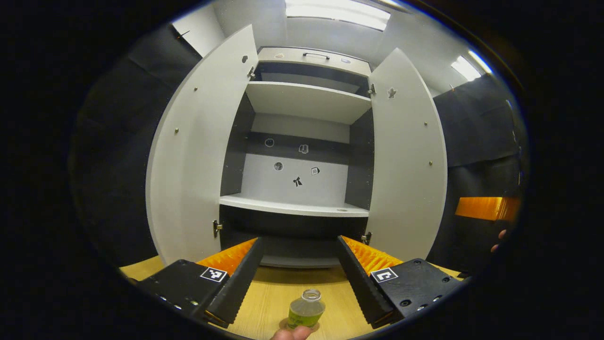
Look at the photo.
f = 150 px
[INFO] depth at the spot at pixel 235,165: 0.503 m.
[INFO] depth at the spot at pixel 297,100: 0.524 m.
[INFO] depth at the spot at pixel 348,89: 0.578 m.
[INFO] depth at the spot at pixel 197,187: 0.249 m.
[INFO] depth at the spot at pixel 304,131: 0.660 m.
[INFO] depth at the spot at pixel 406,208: 0.261 m.
